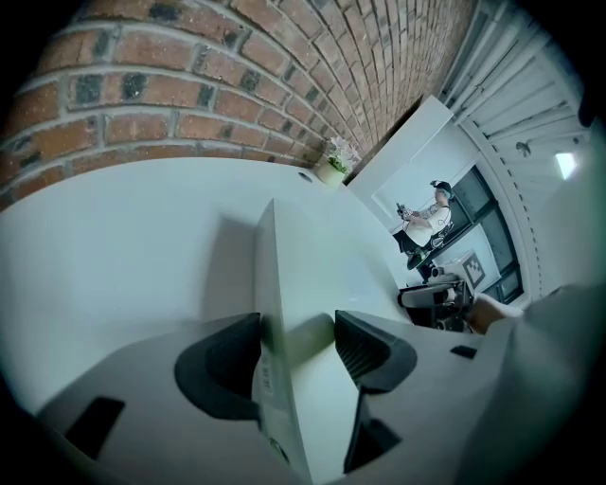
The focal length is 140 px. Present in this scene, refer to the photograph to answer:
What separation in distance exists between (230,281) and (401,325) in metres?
0.154

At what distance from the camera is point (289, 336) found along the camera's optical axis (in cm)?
9.6

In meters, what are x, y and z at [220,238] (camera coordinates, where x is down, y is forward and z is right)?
(-0.005, 0.162, -0.098)

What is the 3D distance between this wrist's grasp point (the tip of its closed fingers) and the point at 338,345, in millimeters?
41

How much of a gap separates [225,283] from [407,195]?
1615 millimetres

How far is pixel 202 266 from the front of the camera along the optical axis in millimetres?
131

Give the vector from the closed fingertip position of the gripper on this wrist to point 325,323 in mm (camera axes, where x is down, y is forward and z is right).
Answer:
(15, 0, 13)

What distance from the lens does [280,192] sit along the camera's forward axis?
0.317 m

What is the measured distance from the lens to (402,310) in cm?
19.8

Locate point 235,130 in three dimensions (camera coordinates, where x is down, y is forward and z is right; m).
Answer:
(-0.250, 0.252, -0.143)

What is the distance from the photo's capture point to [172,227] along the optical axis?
0.435ft

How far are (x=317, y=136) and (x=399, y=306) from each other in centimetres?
59.8

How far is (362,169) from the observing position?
4.093 ft

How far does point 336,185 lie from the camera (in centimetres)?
60.5

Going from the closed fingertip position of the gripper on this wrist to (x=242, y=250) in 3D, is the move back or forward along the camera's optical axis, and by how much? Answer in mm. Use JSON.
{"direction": "forward", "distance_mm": 62}

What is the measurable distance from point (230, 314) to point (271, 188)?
10.47 inches

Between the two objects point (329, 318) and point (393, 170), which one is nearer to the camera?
point (329, 318)

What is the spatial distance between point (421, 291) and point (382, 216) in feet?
4.247

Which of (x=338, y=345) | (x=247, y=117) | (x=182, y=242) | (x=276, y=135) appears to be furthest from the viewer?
(x=276, y=135)

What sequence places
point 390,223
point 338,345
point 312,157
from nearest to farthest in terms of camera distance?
point 338,345
point 312,157
point 390,223

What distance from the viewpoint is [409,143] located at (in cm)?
90.2

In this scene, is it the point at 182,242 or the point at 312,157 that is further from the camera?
the point at 312,157

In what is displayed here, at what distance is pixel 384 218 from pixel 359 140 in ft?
2.595

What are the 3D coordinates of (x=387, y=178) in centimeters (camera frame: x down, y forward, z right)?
(-58.4, 111.5, 79.9)

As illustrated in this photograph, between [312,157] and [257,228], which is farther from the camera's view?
[312,157]

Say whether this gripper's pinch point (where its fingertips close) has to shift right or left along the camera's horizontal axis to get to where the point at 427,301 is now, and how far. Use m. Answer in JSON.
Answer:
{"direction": "right", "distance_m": 0.195}

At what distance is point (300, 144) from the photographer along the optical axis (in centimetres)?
45.6
